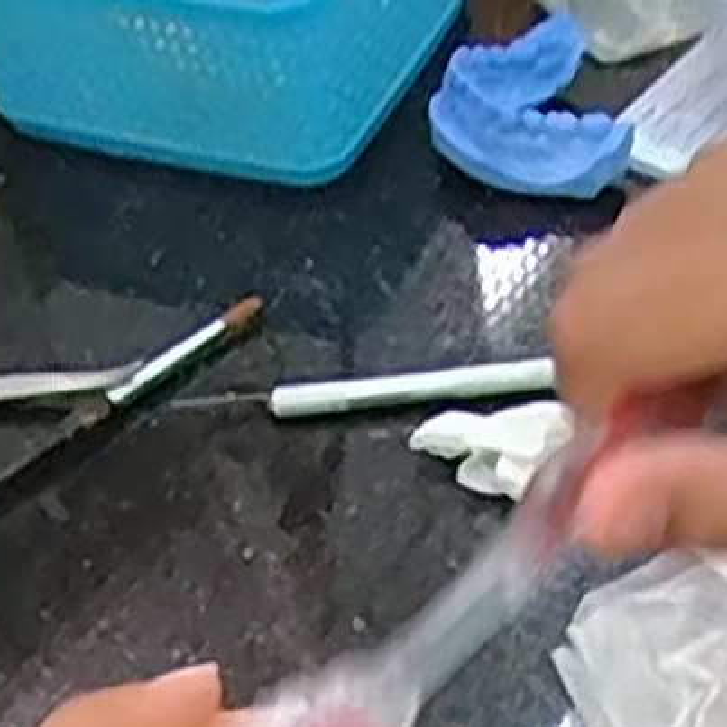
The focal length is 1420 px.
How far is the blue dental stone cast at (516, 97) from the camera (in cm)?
44.4
